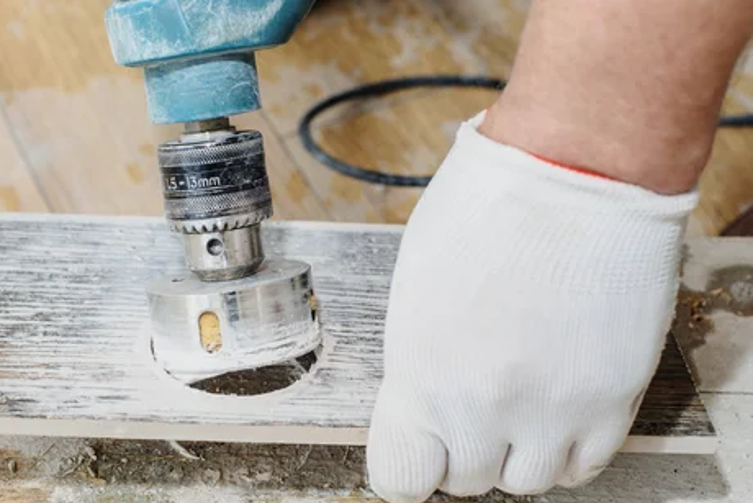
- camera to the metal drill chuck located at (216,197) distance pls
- 56.1 cm
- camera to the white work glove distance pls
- 52.1 cm
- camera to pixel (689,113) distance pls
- 50.0 cm
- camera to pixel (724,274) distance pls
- 67.3 cm
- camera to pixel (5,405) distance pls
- 58.0 cm
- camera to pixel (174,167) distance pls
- 56.2 cm
